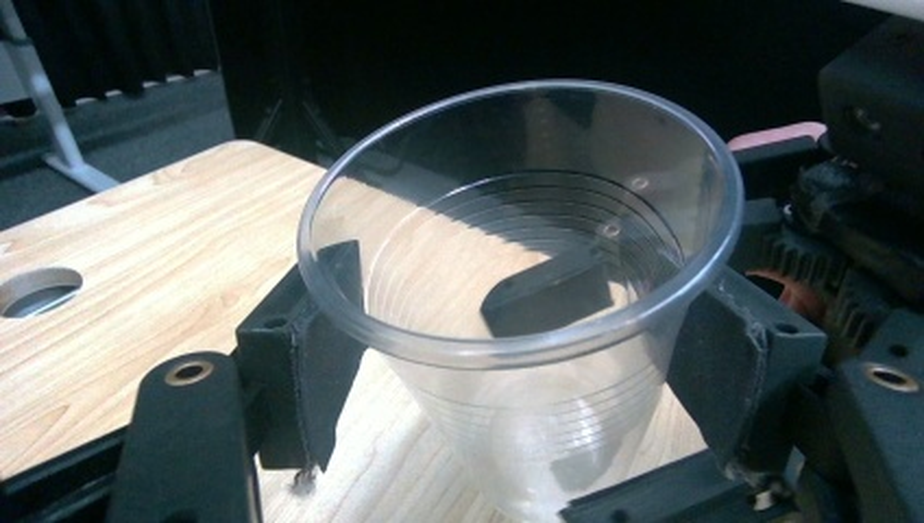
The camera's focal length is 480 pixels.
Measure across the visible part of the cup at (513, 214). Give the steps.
Real size ≈ 8.2 cm
Opposite edges: (421, 108), (661, 385)
Size in pixels = √((661 − 421)² + (385 − 108)²) = 367 px
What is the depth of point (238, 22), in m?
1.232
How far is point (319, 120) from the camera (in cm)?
139.4
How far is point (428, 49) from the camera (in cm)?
106.6
